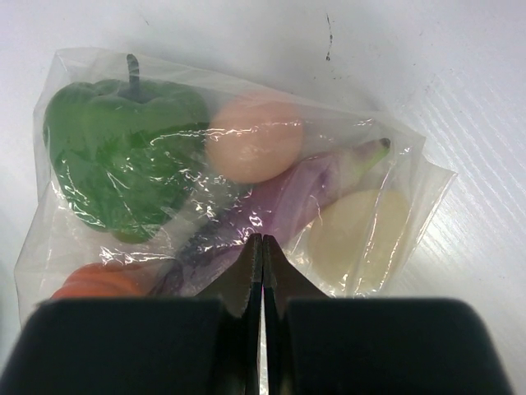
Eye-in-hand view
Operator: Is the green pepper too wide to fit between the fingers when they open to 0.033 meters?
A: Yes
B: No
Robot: A
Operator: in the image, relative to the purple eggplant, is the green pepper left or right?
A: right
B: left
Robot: B
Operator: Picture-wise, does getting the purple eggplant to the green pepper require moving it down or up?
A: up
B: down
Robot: A
